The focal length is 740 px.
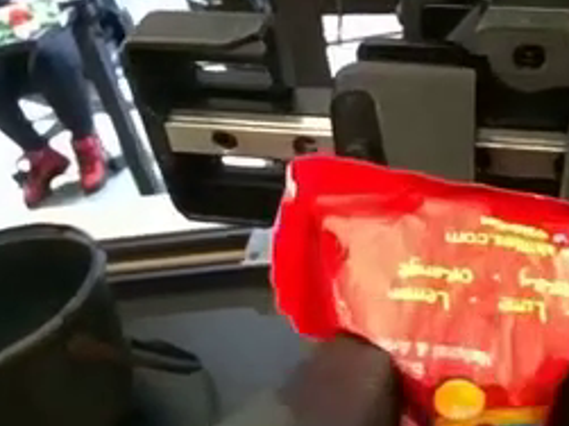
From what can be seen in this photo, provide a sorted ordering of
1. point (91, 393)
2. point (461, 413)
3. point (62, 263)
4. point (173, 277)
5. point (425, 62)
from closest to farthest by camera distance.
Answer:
point (461, 413) → point (425, 62) → point (91, 393) → point (62, 263) → point (173, 277)

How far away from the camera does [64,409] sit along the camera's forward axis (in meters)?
0.507

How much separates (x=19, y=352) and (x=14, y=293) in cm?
15.5

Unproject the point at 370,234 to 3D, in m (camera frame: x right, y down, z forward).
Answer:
(0.012, 0.003, 0.097)

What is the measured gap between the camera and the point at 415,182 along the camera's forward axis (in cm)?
10.1

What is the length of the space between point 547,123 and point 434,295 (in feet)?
0.250

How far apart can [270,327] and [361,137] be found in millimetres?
498

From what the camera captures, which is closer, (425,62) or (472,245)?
(472,245)

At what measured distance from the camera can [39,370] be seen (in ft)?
1.582

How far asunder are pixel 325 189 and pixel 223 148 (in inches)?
3.17

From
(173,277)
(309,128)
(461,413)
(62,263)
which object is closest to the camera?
(461,413)

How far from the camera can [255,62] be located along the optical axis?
0.537 ft

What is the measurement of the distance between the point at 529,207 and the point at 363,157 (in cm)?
5.4

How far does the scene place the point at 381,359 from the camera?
0.083 m

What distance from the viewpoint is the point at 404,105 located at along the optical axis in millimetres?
141

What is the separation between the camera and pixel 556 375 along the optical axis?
0.085m

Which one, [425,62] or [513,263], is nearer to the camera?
[513,263]

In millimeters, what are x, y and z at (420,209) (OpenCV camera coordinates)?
(19, 0, 99)

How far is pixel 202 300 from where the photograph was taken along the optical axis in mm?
687

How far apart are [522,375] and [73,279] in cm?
53.7

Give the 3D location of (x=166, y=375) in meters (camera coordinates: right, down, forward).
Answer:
(-0.092, 0.132, 0.619)

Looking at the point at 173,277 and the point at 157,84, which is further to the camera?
the point at 173,277

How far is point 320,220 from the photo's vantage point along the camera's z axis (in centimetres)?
9.9
